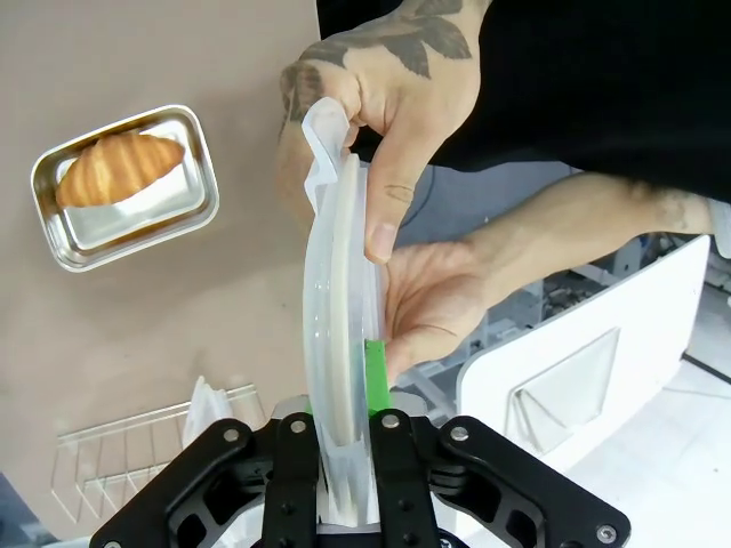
the spot at (687, 290) distance from lens	110.9cm.
farther one between the spot at (238, 375) and the spot at (129, 69)	The spot at (238, 375).
the spot at (121, 217) observed depth	39.1cm.
the spot at (500, 313)/the spot at (77, 111) farther from lens	The spot at (500, 313).
depth reading for the spot at (43, 309)	37.8cm.
the spot at (77, 111) → the spot at (238, 375) length	37.1cm.
